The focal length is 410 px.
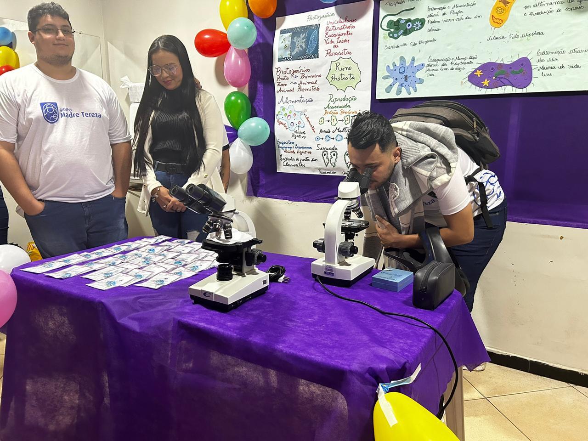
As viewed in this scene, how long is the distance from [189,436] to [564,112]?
2.04 meters

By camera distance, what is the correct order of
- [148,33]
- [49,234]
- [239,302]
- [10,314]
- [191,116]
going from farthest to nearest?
1. [148,33]
2. [191,116]
3. [49,234]
4. [10,314]
5. [239,302]

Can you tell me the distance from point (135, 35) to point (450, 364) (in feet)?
9.97

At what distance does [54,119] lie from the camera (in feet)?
6.81

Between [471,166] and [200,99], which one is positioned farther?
[200,99]

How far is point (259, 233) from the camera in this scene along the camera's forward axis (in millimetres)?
2959

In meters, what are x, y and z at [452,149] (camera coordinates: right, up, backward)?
(0.58, 0.26, -1.51)

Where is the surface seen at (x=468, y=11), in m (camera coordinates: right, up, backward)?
(0.86, 1.03, -2.03)

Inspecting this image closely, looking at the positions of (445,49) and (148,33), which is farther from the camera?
(148,33)

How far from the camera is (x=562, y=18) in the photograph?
1.84 metres

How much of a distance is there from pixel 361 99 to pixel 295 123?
467 mm

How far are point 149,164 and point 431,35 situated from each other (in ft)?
5.86

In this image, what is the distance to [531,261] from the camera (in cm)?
210

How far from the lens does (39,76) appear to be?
206 centimetres

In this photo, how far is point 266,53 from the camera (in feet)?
8.86

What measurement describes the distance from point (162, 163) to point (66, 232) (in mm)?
687

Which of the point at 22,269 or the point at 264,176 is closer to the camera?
the point at 22,269

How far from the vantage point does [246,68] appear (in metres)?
2.63

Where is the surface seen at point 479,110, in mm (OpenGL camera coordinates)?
(934, 557, -2086)

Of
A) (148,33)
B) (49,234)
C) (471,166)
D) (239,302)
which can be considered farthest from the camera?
(148,33)

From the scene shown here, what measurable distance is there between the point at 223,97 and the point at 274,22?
23.4 inches

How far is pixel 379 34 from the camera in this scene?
2.29m

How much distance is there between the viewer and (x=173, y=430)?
112 cm
